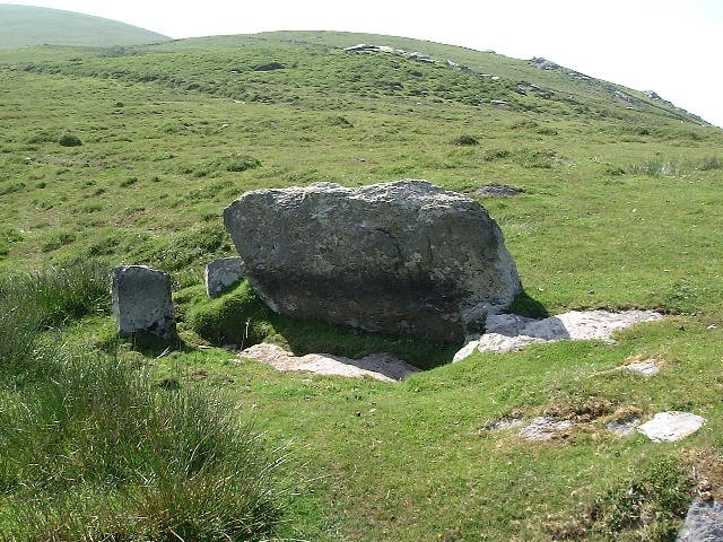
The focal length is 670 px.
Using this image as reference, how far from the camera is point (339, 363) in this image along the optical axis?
53.9 ft

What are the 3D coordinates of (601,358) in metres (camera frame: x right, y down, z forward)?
(4.78, 1.74, 13.34)

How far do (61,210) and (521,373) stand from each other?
2732 centimetres

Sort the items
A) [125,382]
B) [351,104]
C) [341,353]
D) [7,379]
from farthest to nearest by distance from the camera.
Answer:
[351,104] > [341,353] > [7,379] > [125,382]

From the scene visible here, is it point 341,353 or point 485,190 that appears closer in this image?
point 341,353

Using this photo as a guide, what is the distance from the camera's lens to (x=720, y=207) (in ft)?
84.4

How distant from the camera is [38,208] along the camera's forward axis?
34250 mm

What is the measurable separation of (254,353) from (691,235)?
14857 mm

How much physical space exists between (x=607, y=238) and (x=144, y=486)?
59.1ft

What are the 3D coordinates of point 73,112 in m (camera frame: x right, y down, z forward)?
(-27.01, -14.91, 63.00)

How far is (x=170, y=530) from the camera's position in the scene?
783 cm

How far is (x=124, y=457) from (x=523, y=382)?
7.22 meters

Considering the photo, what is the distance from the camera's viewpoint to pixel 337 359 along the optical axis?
16.8 metres

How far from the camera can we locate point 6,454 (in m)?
9.48

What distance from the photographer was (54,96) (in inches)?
2908

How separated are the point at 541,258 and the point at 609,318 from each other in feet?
17.5

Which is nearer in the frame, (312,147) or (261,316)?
(261,316)

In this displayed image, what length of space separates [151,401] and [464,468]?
4.81m

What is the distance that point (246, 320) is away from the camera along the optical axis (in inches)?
760

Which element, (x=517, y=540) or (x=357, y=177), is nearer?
(x=517, y=540)

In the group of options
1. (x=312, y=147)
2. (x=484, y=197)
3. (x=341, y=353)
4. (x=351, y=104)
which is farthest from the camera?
(x=351, y=104)

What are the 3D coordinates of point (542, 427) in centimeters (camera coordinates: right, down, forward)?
(291, 251, 1077)

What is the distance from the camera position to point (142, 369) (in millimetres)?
12102
